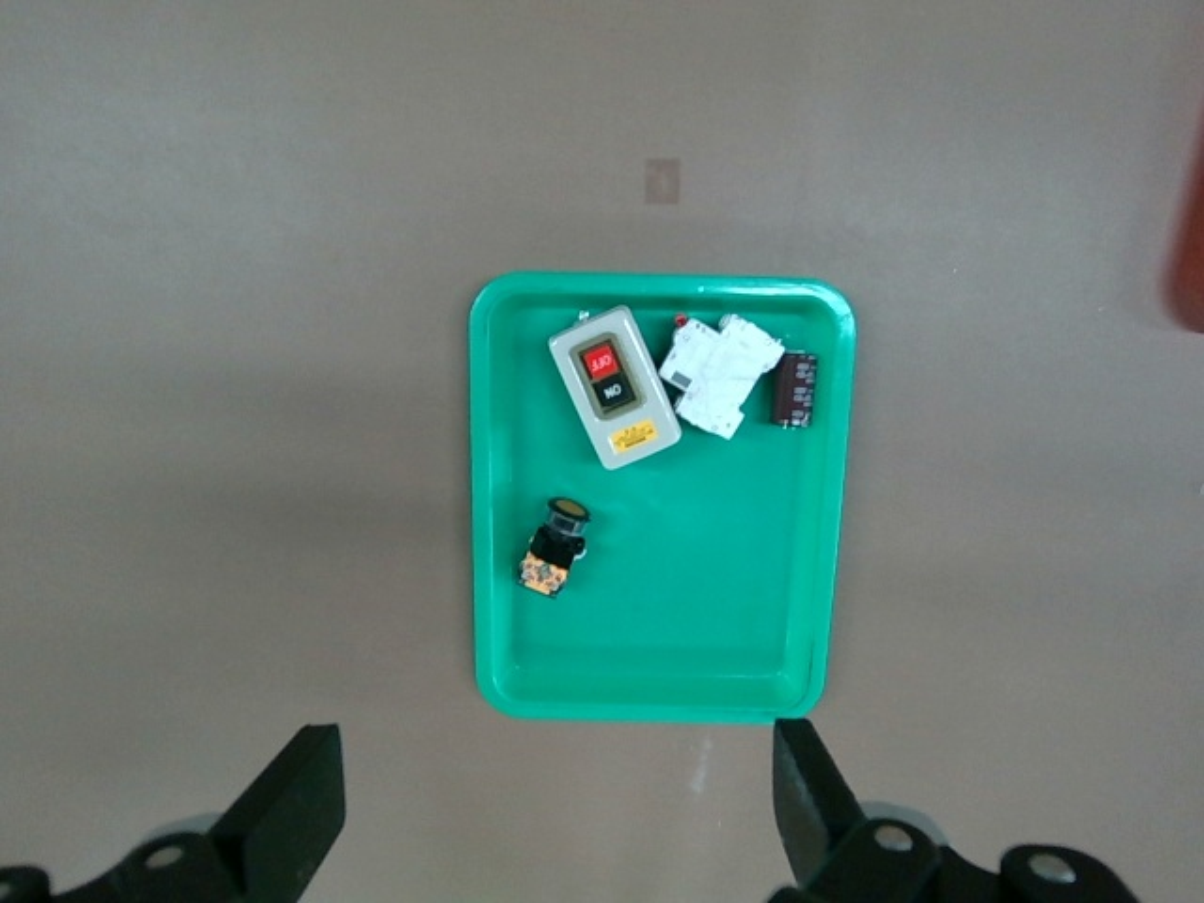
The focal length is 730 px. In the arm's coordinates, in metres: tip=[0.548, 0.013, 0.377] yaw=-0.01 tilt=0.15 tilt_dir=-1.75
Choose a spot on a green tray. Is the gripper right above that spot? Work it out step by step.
Green tray: at (753, 621)
Where the gripper would land: (603, 438)
Gap right in the picture ≈ 0.112 m
Gap up in the picture ≈ -0.158 m
Picture right, in the arm's axes = (cos(yaw), sin(yaw)) = (cos(-0.01), sin(-0.01)) = (1.000, -0.010)
Picture up, in the arm's axes = (-sin(yaw), cos(yaw)) = (0.010, 1.000)
Move = gap right × picture right + gap up × picture up = 0.112 × (1.000, -0.010) + (-0.158) × (0.010, 1.000) = (0.110, -0.159) m
Target = tip + move = (0.548, 0.013) + (0.110, -0.159) = (0.658, -0.146) m
Length of the move = √(0.110² + (-0.159)²) = 0.193 m
Lined up (within 0.02 m)? 0.193 ≥ 0.02, so no
